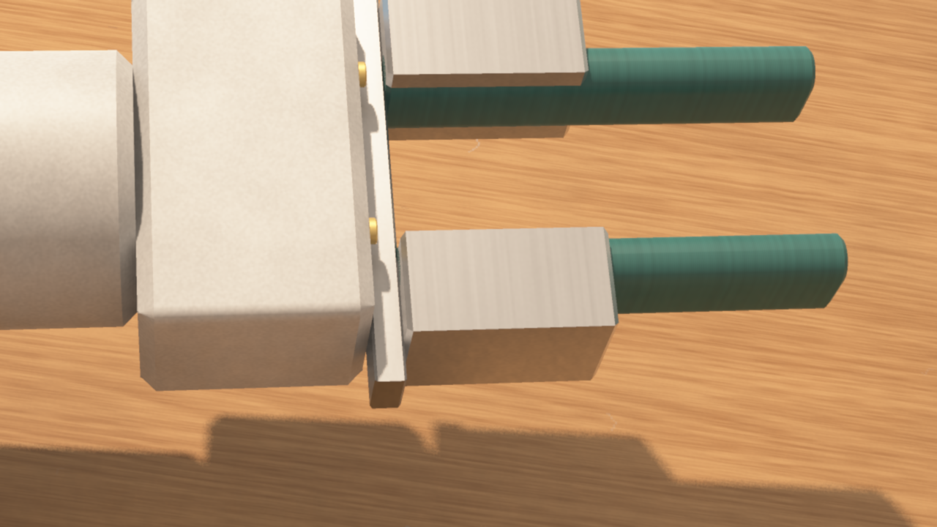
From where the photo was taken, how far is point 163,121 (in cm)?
41.1

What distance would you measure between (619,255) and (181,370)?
8.7cm

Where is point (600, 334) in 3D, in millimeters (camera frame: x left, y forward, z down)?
(-25, 413, 13)

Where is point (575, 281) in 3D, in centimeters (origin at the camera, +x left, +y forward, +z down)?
(-2.0, 41.2, 0.3)

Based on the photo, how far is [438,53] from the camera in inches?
16.94

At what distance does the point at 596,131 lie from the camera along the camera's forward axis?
0.607 metres

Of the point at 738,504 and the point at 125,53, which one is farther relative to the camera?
the point at 125,53

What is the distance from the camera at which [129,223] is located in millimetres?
401

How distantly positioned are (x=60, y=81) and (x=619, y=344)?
0.594 feet

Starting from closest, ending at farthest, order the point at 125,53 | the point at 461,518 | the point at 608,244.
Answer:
the point at 608,244
the point at 461,518
the point at 125,53

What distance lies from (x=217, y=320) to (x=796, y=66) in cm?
13.1

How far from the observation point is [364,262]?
15.96 inches

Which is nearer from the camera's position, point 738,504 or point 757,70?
point 757,70

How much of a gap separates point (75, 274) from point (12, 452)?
85 mm

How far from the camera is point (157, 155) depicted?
40.8 cm

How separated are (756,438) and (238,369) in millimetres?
151

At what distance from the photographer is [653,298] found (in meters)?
0.427

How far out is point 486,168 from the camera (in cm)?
58.5

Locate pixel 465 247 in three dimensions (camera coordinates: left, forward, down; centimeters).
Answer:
(0.0, 41.3, -0.3)

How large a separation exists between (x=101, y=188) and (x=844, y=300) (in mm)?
235

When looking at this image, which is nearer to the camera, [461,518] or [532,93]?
[532,93]

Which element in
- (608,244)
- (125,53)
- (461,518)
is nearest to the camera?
(608,244)

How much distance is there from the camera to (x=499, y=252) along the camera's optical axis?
16.27 inches
